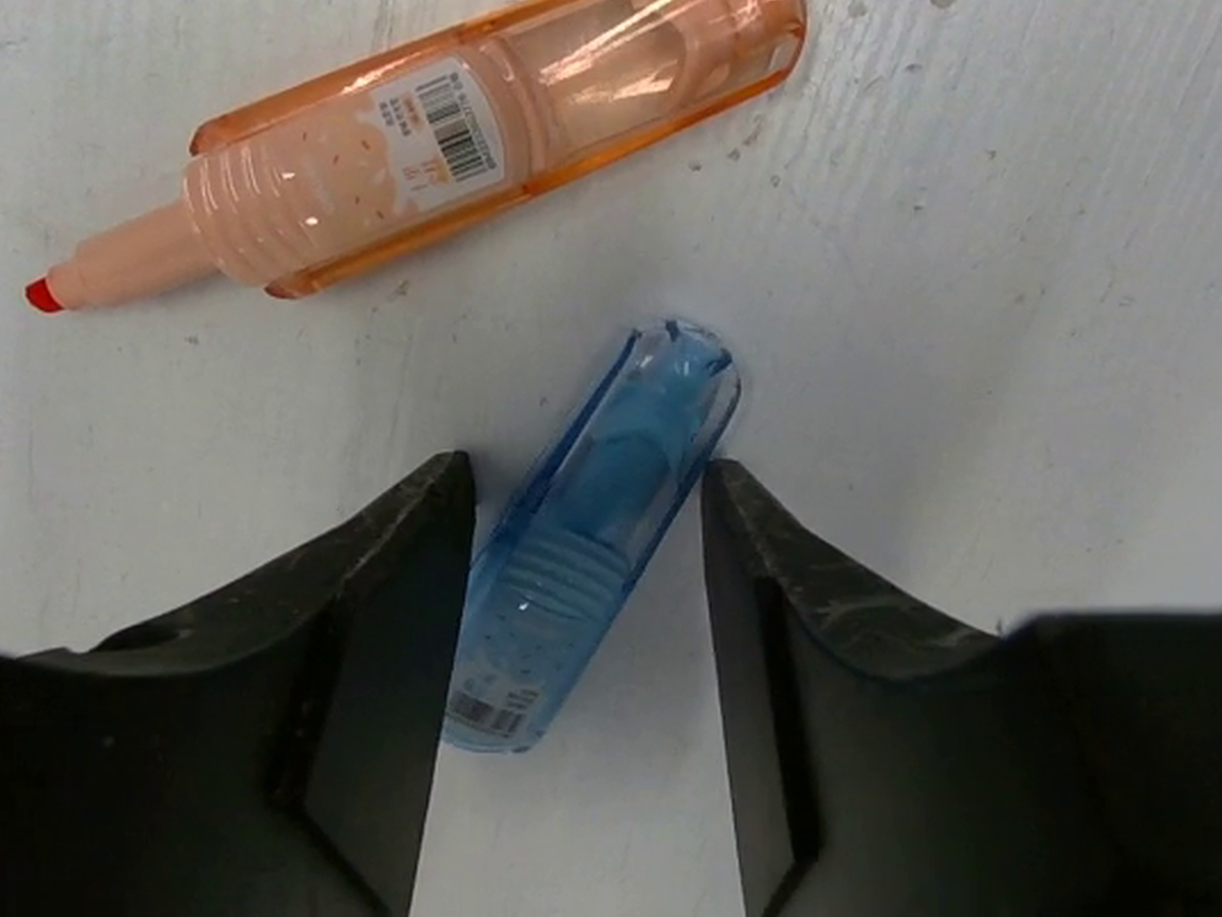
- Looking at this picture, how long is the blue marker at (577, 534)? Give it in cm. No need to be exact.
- Approx. 8 cm.
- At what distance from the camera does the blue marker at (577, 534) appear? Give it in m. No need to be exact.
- Approx. 0.14 m.
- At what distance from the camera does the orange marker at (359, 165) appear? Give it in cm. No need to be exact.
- Approx. 12 cm.
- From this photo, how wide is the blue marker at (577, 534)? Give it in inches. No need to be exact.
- Approx. 1 in.
